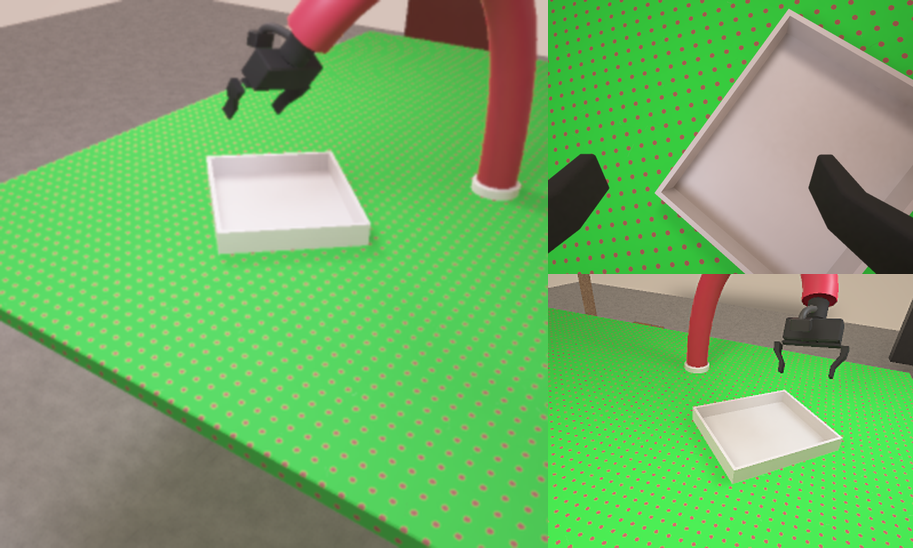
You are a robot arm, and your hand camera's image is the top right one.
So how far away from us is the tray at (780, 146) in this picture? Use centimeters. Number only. 28.0
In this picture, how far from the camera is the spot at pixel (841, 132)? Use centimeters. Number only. 26.8
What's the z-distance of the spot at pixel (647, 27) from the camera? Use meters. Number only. 0.333
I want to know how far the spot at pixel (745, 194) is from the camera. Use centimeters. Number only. 28.4
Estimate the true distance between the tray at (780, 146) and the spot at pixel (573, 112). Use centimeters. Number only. 36.0
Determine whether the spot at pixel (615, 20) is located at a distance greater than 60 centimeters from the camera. No
